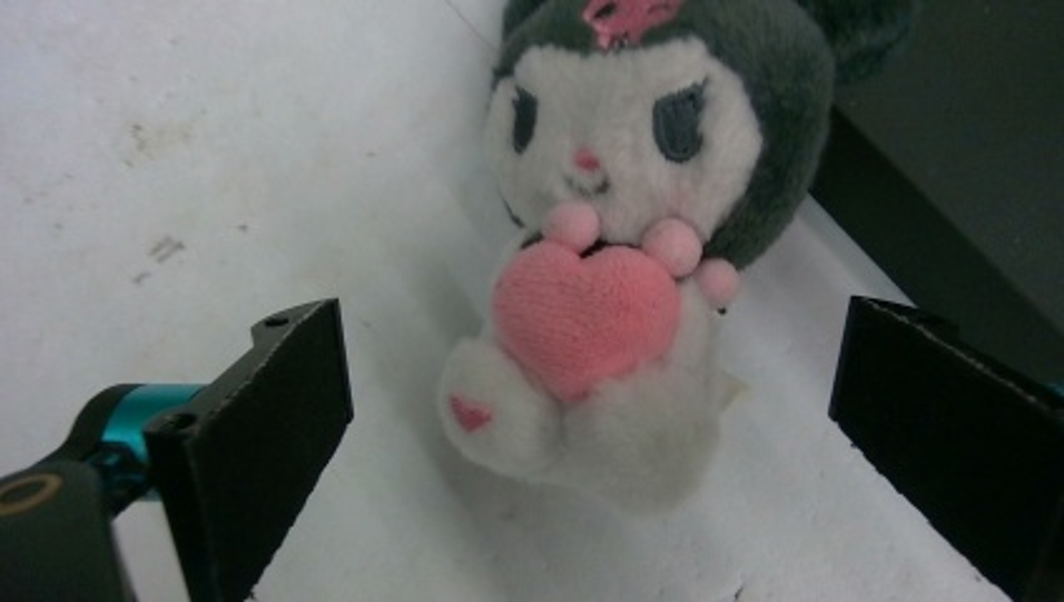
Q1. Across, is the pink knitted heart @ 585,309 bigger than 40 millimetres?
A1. No

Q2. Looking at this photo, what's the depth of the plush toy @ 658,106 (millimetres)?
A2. 85 millimetres or so.

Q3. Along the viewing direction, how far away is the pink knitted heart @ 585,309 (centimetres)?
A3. Depth: 8 centimetres.

